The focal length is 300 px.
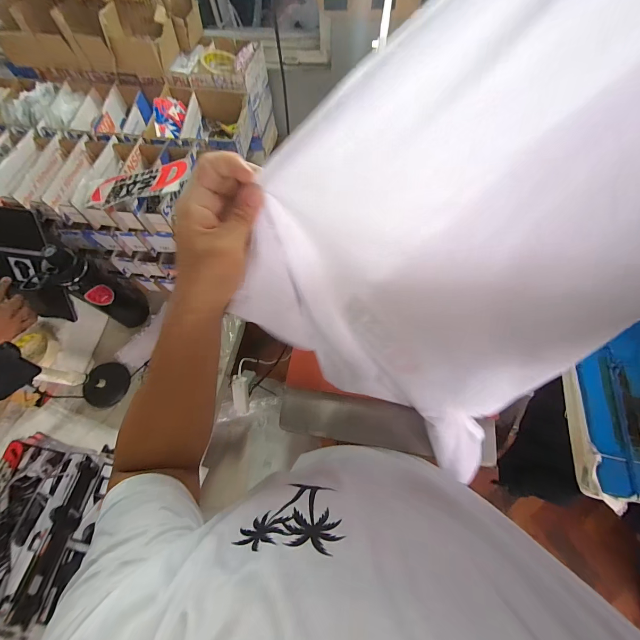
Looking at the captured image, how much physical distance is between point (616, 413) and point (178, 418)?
66.4 cm

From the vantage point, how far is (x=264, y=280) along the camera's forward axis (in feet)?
0.99

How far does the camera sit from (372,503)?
0.27 m

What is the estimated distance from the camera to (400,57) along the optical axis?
6.11 inches

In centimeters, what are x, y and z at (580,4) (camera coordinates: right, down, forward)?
(10.5, -12.8, 12.2)

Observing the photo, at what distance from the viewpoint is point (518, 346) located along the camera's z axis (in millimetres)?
320

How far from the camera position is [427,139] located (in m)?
0.18

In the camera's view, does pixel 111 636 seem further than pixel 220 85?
No

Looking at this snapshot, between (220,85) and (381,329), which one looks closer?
(381,329)

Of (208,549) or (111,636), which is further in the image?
(208,549)

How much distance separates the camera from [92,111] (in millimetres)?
707

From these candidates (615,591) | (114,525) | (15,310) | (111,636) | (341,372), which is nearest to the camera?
(111,636)

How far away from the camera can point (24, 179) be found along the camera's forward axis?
0.60m

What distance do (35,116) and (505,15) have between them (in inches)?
36.47

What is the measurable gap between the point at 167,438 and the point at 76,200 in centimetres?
51.9

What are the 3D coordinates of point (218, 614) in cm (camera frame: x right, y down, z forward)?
(-5.9, 17.2, 17.6)

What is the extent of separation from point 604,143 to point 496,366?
0.851 feet

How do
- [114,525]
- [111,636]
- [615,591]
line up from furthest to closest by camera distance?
[615,591] → [114,525] → [111,636]

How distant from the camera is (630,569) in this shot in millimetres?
1131

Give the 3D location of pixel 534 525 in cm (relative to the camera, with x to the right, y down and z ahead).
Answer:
(88.3, 84.8, 124.4)

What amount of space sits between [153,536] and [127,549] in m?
0.02

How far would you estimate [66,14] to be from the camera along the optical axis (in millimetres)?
621

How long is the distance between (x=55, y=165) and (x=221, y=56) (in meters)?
0.46
